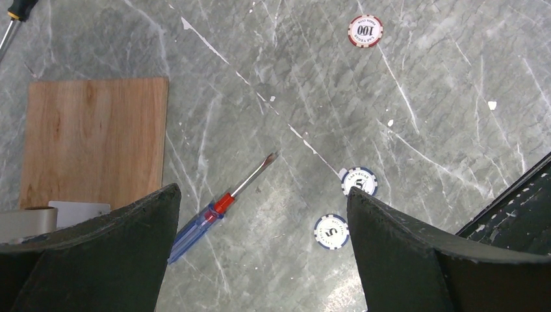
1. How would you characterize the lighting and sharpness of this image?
Evenly lit and reasonably sharp
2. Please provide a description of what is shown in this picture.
Two dark gripper fingers extend over a grey, marble-patterned surface holding screwdrivers, round chips resembling poker chips, a wooden board and a partly visible pale object.
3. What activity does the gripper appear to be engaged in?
Possibly approaching items to pick up
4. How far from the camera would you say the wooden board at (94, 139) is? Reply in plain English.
That's 38.3 cm.
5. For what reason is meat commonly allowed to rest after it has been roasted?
Resting helps the meat retain its juices when it is carved.
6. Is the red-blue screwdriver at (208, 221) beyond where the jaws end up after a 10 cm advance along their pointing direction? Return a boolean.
False
